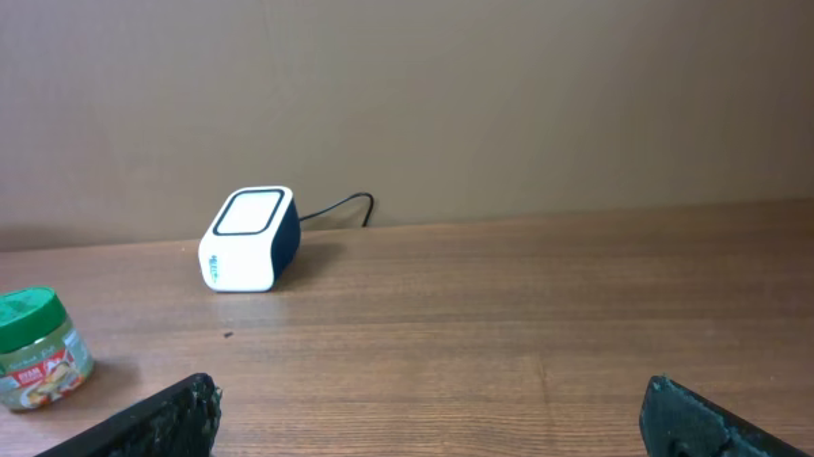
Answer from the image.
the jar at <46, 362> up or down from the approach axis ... Down
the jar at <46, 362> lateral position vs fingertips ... Left by 31.5 cm
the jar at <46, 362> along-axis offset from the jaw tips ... 20.7 cm
